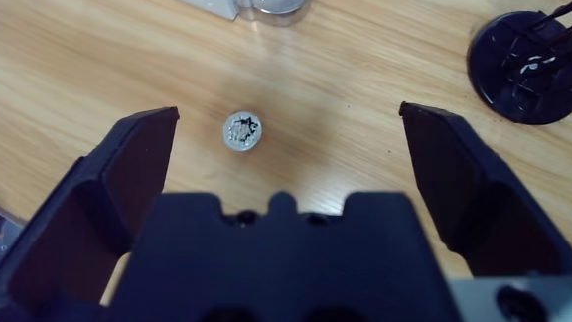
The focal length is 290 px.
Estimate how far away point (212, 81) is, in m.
0.295
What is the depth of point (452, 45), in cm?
28.8
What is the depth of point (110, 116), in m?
0.295
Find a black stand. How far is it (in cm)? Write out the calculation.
Pixel: (527, 70)
Opposite edges: (529, 11), (529, 123)
Apparent size = 123 − 11 = 112 px
Actual size ≈ 10.9 cm
Depth = focal length × actual size ÷ apparent size = 290 × 10.9 ÷ 112 = 28.2 cm
